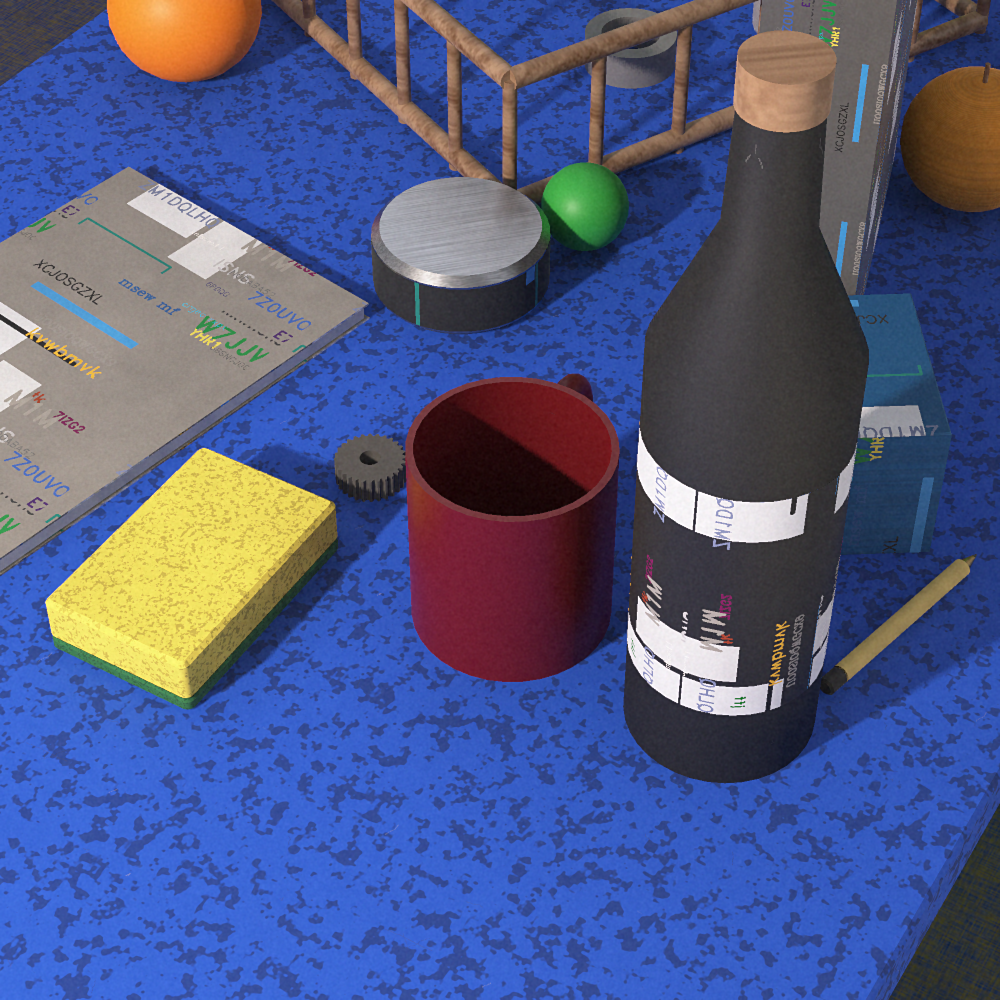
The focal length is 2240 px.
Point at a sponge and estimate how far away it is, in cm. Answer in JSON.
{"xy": [193, 577], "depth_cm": 90.2}
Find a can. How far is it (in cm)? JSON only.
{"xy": [461, 255], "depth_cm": 104.1}
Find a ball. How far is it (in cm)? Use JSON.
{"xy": [585, 206], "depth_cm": 107.0}
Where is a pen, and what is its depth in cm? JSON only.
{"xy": [895, 625], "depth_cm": 91.0}
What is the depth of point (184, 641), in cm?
87.7
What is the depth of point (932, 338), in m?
1.052
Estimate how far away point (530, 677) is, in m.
0.897
